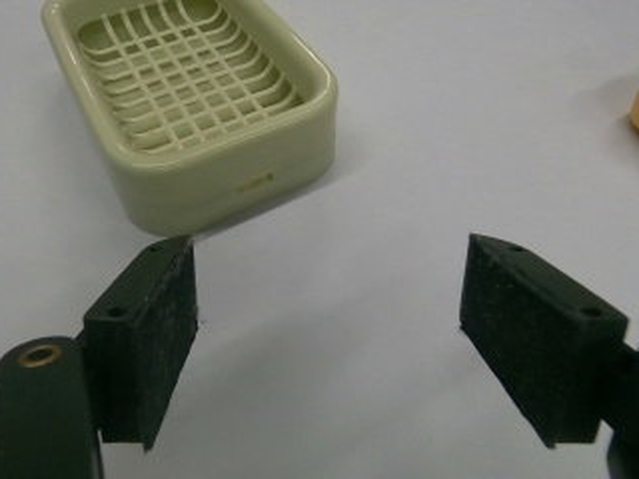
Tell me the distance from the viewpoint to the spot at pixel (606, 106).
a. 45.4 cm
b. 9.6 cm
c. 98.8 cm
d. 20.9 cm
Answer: d.
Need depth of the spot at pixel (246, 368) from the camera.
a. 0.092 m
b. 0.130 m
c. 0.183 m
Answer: b.
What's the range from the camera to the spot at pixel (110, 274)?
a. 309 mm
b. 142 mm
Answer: b.
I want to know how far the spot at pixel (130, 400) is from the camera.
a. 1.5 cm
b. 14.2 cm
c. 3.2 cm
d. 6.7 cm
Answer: d.
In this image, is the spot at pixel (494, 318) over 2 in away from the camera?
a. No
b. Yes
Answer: b.
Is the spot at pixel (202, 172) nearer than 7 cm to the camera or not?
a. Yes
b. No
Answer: b.
